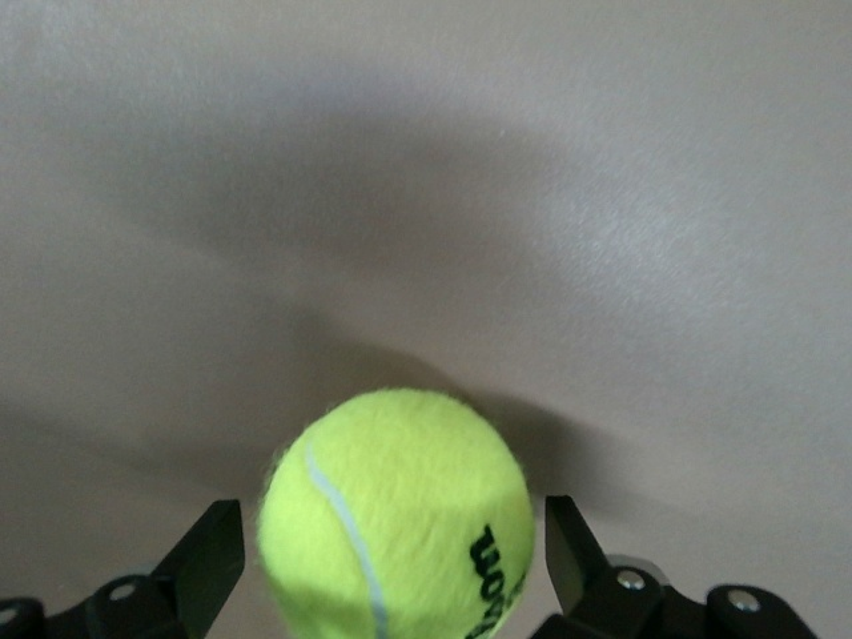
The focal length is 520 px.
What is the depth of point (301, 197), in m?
0.146
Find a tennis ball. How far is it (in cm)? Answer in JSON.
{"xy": [397, 525], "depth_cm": 10.3}
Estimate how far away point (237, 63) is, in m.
0.139
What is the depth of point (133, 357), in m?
0.159
